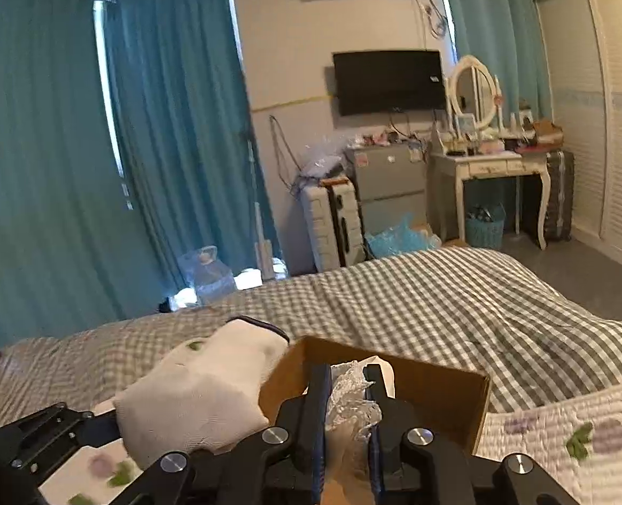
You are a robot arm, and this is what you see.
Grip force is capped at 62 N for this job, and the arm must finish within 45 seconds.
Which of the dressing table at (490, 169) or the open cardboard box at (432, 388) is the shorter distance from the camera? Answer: The open cardboard box
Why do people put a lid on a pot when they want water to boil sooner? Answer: The lid traps heat and steam, so the water warms up faster.
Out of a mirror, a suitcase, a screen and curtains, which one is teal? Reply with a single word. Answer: Curtains
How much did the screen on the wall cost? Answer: The photo doesn't show what the screen cost, so I can't tell.
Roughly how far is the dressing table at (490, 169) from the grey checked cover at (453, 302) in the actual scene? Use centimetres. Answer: Around 160.6 cm
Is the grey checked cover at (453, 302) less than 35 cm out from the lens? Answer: No
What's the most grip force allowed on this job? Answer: 62 N
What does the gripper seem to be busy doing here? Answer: Handling crumpled plastic at a box
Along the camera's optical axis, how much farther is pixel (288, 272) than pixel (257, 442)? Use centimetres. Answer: Around 228.0 cm
